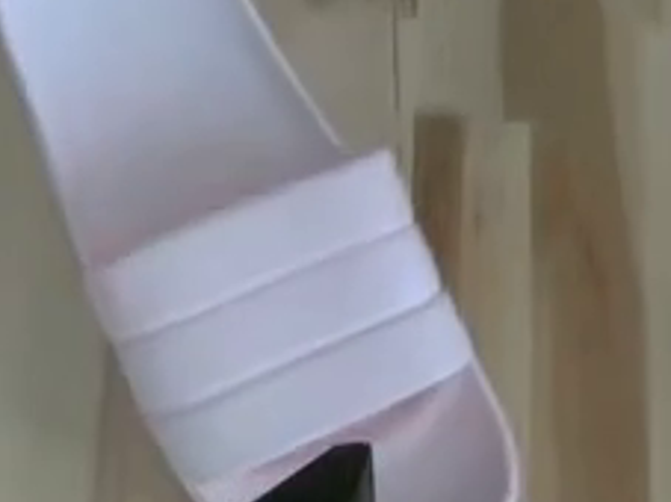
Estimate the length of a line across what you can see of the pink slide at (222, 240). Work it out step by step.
Physical span: about 9.4 cm
Edges: (93, 297), (394, 166)
Span in pixels = sqrt((394 - 93)^2 + (297 - 166)^2) = 328 px
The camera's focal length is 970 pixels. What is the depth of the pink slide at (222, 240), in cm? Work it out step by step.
Depth = focal length * physical span / span in pixels = 970 * 9.4 / 328 = 27.8 cm
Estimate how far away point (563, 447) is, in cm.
33.9
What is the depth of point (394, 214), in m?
0.284
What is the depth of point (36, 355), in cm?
30.9
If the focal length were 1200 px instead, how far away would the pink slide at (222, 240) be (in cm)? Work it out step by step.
Depth = focal length * physical span / span in pixels = 1200 * 9.4 / 328 = 34.4 cm
